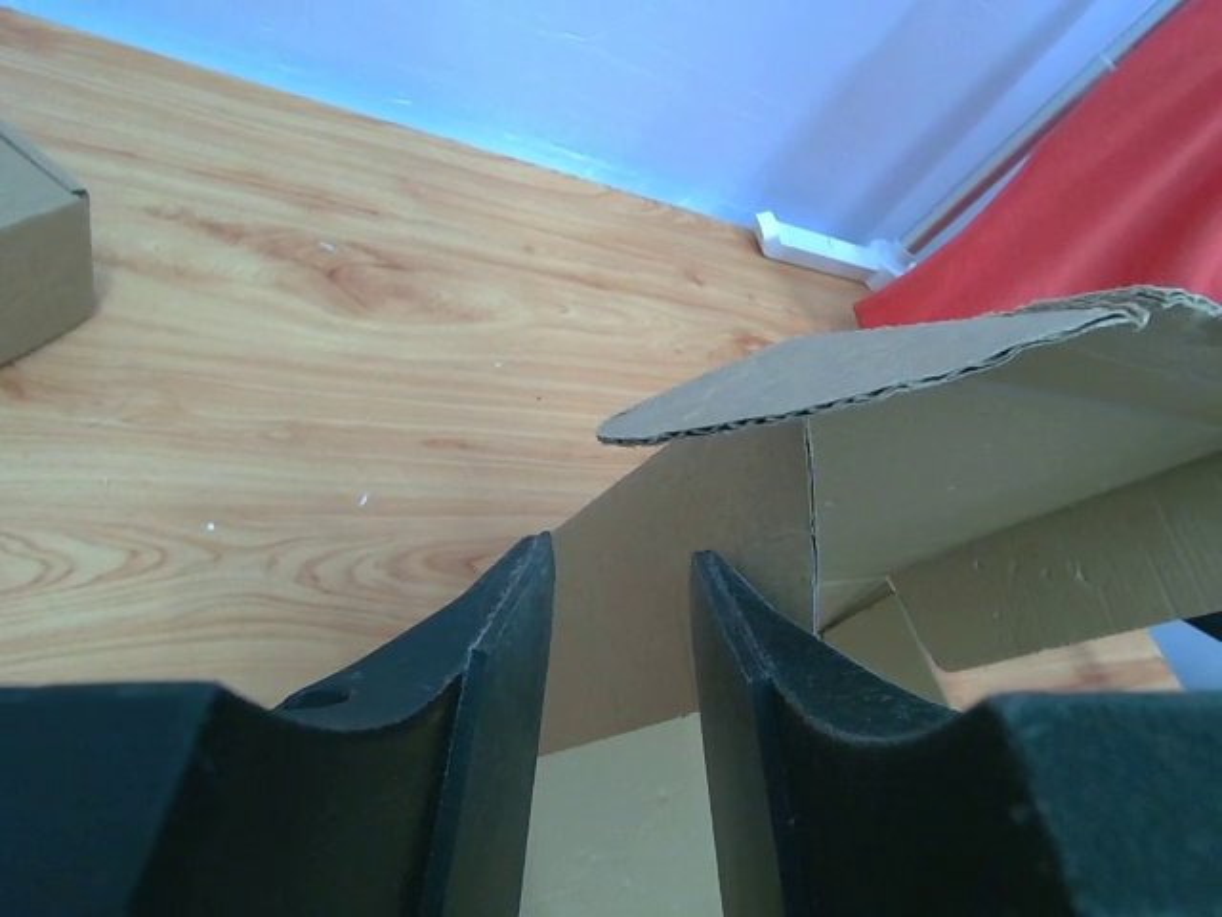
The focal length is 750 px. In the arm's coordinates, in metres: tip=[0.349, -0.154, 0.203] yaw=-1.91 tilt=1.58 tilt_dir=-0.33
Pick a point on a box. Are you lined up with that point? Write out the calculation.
Box: at (44, 201)
Where the gripper would land if lowered straight down: (619, 558)
Error right in the image ~ -0.180 m
Error up in the image ~ 0.160 m
Image right, in the arm's axes = (cos(yaw), sin(yaw)) = (cos(-1.91), sin(-1.91)) = (-0.333, -0.943)
Image up, in the arm's axes = (-sin(yaw), cos(yaw)) = (0.943, -0.333)
Move = error right * image right + error up * image up = -0.180 * (-0.333, -0.943) + 0.160 * (0.943, -0.333) = (0.211, 0.116) m
New position = tip + move = (0.349, -0.154) + (0.211, 0.116) = (0.560, -0.038) m
Distance to move = sqrt(0.211**2 + 0.116**2) = 0.241 m
Lined up (within 0.02 m)? 0.241 >= 0.02, so no
